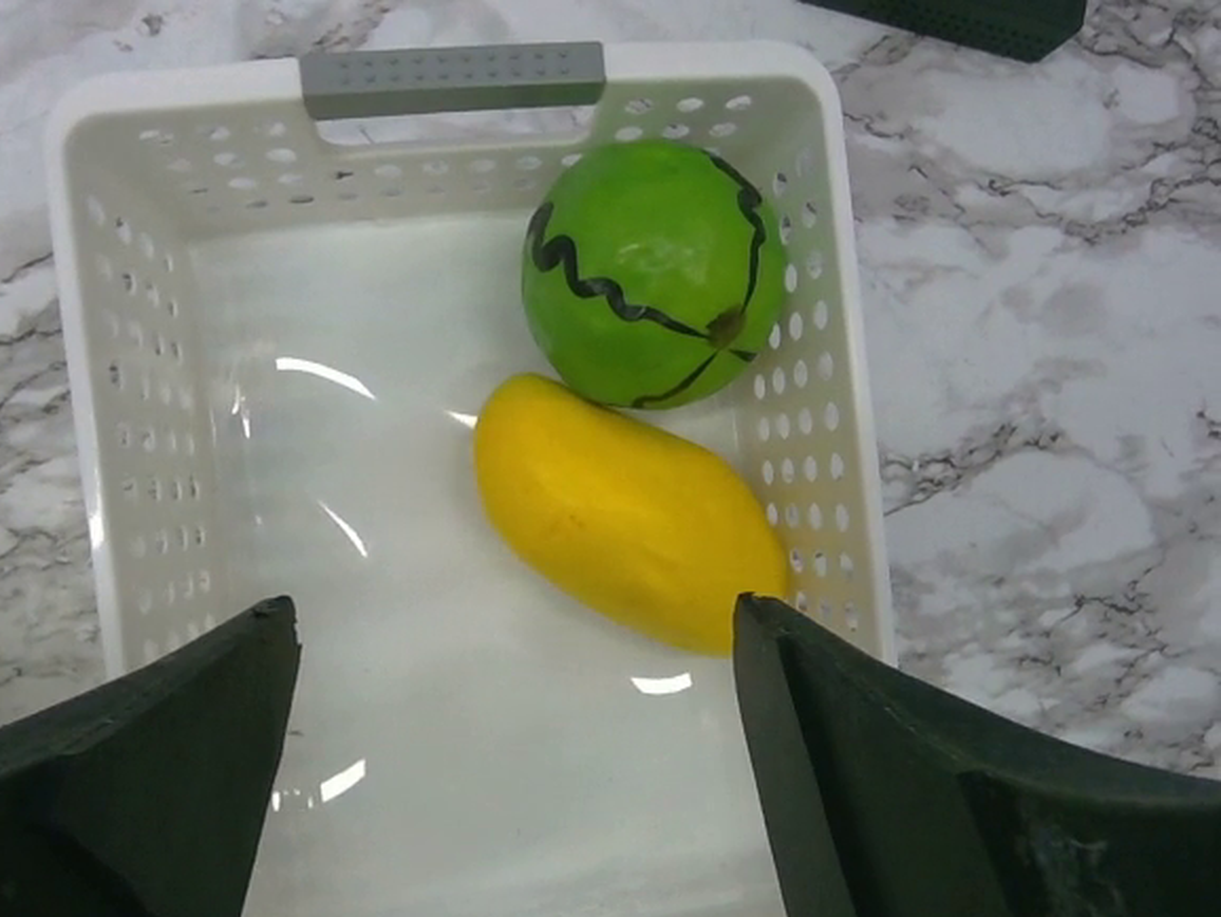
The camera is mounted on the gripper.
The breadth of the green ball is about 0.076 m.
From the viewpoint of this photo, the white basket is 0.228 m away.
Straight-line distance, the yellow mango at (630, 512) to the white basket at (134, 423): 0.143 m.
